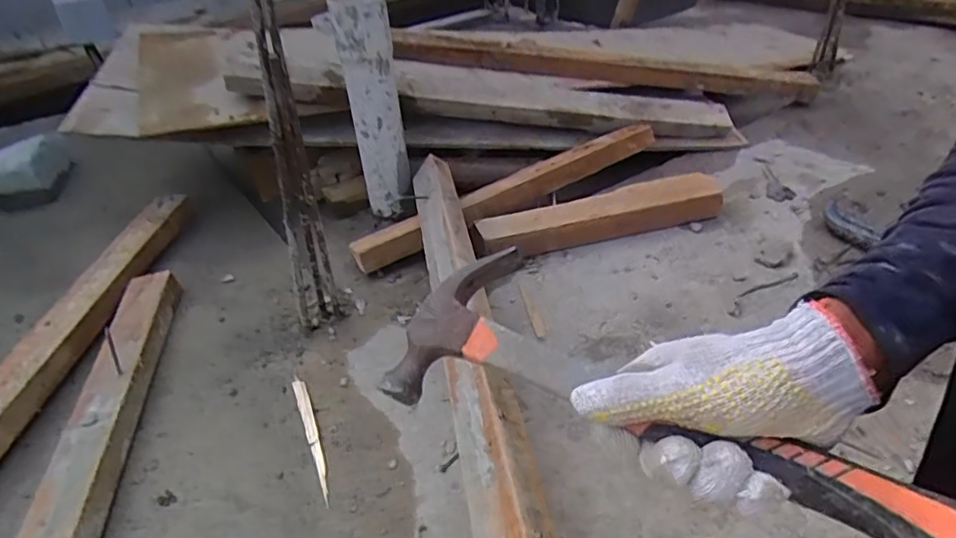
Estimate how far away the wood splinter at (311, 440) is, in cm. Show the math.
Edges: (294, 377), (329, 501)
True span ≈ 14.2 cm
Span in pixels = √((329 - 294)² + (501 - 377)²) = 129 px
Focal length ≈ 580 px
Distance from the camera = focal length × true span / span in pixels = 580 × 14.2 / 129 = 63.8 cm
